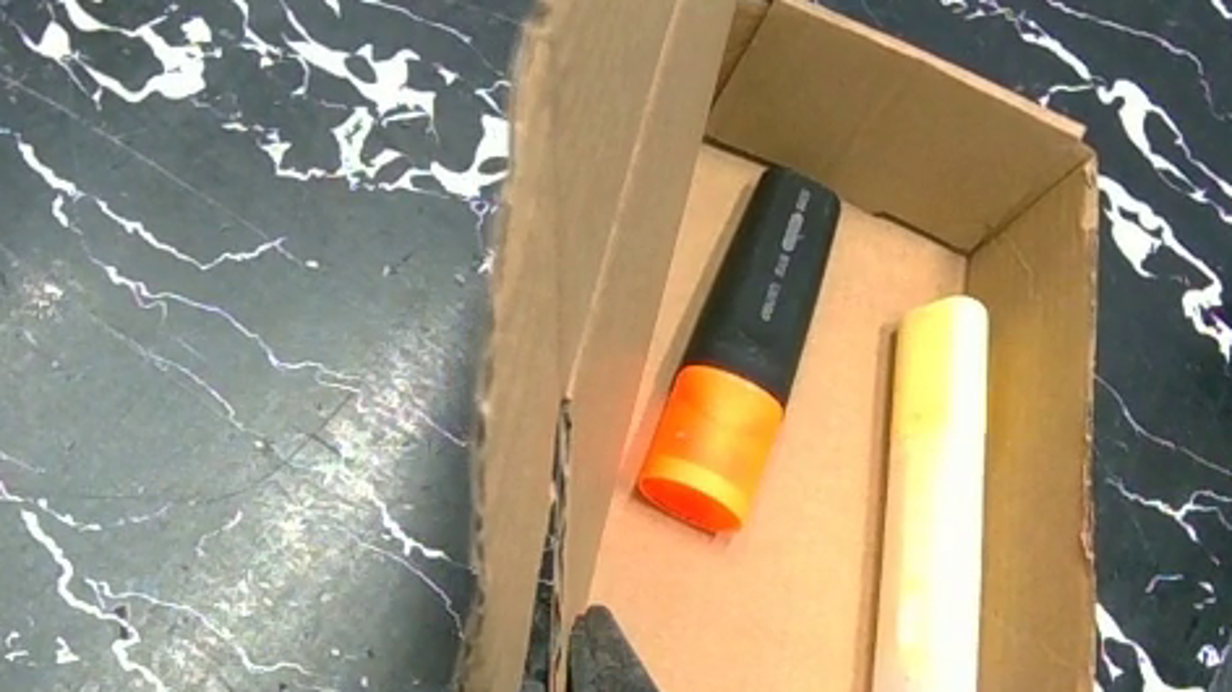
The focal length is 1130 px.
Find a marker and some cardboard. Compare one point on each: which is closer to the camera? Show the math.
Marker: pixel (700, 473), depth ≈ 25.4 cm
Cardboard: pixel (985, 212), depth ≈ 29.8 cm
Comparison: 25.4 < 29.8
Closer to the camera: marker
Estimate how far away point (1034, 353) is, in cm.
28.0
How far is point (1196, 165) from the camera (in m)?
0.36
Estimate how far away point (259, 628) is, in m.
0.25
